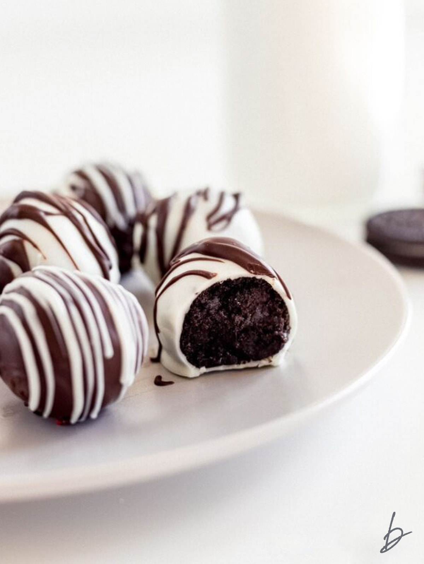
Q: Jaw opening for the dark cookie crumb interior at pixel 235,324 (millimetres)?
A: 27 millimetres
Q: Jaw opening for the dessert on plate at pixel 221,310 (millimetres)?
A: 34 millimetres
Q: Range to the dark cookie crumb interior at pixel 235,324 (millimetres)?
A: 317 millimetres
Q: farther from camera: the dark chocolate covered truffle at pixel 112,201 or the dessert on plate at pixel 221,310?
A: the dark chocolate covered truffle
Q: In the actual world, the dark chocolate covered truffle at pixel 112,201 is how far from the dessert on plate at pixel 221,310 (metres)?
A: 0.078 metres
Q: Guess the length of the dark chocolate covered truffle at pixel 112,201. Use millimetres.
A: 33 millimetres
